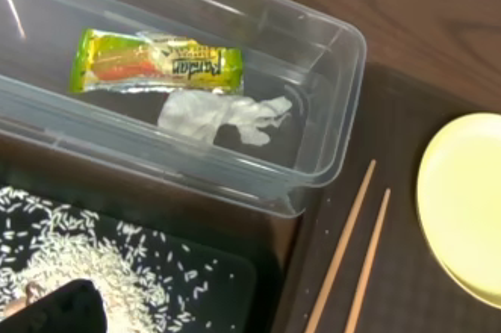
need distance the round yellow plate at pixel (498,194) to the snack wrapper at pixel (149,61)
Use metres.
0.348 metres.
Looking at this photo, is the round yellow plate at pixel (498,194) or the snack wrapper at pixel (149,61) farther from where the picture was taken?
The round yellow plate.
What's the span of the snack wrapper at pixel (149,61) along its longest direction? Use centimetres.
13.2 centimetres.
